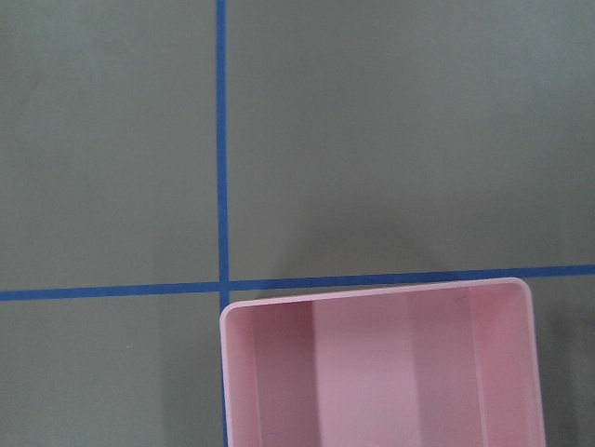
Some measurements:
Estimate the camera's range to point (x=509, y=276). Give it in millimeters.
440 mm
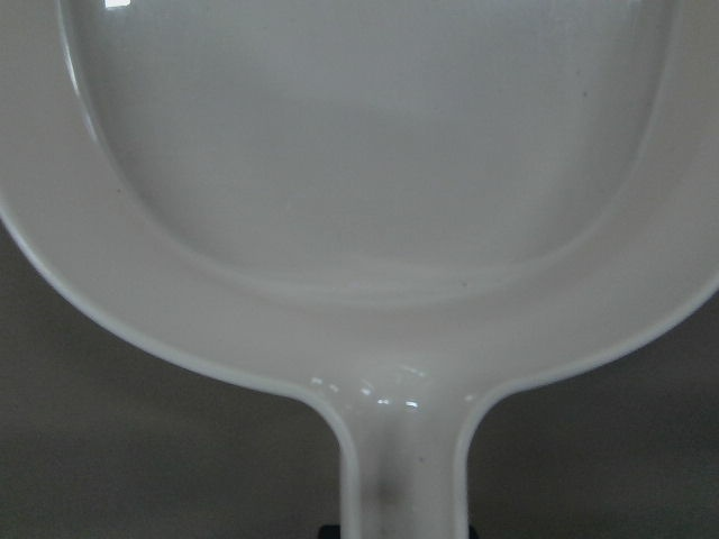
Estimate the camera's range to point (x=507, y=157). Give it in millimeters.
181 mm
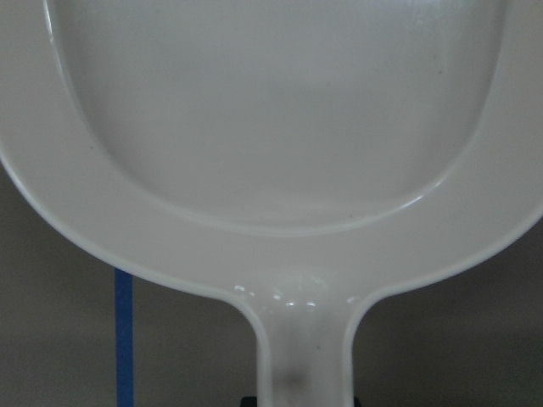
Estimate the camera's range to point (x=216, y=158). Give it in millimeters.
179 mm
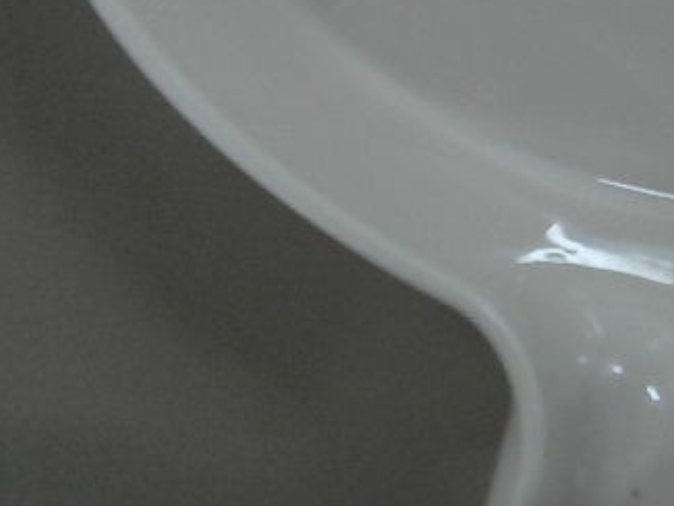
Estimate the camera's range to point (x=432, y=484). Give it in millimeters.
195 mm
